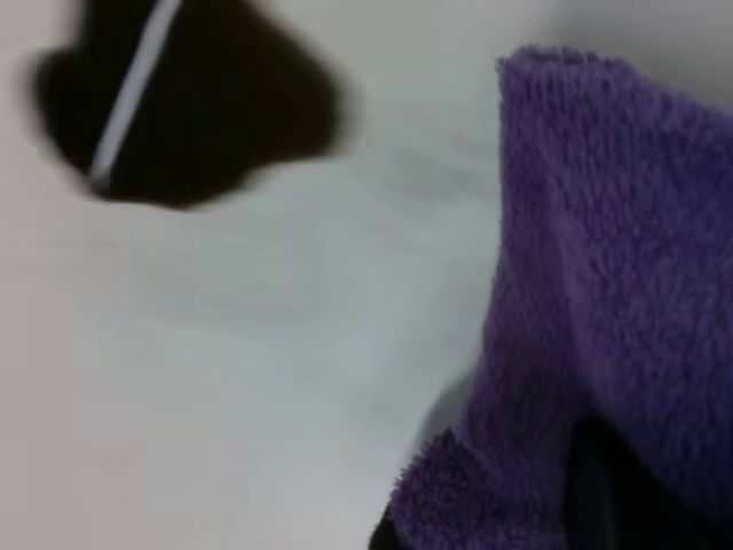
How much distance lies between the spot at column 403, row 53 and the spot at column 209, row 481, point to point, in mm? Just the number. 117
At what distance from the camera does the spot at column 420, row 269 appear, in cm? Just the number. 15.6
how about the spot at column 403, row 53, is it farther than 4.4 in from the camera yes
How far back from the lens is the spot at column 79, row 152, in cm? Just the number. 17.5
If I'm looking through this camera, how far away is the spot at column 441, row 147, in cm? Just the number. 15.0
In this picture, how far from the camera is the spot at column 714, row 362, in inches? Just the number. 4.4
